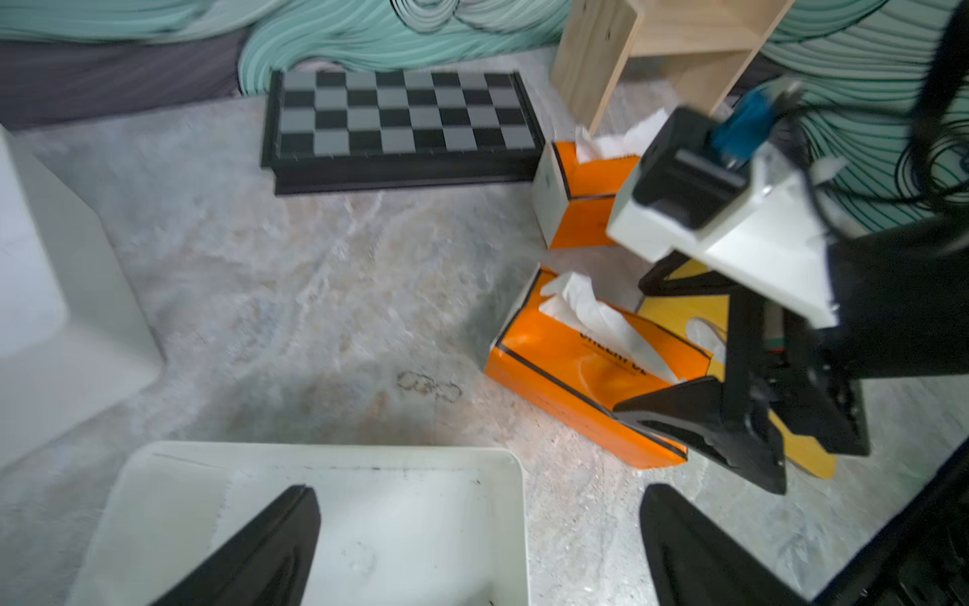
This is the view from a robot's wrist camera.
Horizontally, is the shallow white bin located at (422, 512) to the left or right of the gripper in the frame?
Left
Moving the shallow white bin located at (422, 512) toward the paper located at (613, 146): is that a move to the left or to the right in this view?
Right
If the paper located at (613, 146) were slid to the shallow white bin located at (422, 512), which way would it move in the image, down or up?
Down
